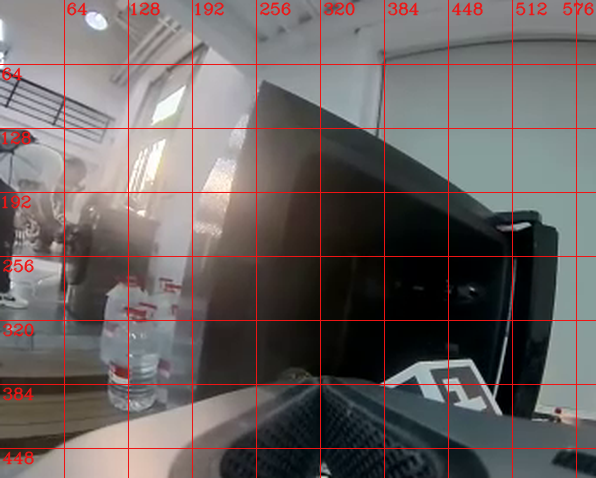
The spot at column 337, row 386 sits 9 centimetres from the camera.
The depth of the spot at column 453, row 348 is 33 centimetres.
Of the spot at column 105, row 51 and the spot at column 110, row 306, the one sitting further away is the spot at column 105, row 51.
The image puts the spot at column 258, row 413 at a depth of 8 centimetres.
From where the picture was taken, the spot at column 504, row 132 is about 123 centimetres away.
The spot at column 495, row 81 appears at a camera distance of 131 centimetres.
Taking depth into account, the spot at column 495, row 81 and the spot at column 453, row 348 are 188 centimetres apart.
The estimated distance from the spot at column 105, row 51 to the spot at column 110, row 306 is 636 centimetres.
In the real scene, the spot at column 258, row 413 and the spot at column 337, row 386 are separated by 3 centimetres, point to point.
